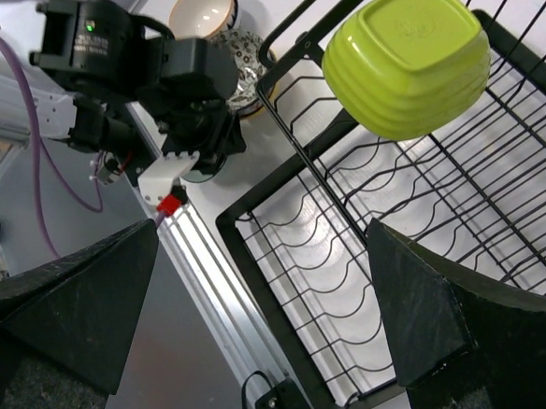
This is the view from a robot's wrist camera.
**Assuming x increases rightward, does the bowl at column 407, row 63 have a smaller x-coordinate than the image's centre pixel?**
No

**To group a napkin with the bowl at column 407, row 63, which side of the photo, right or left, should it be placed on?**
Right

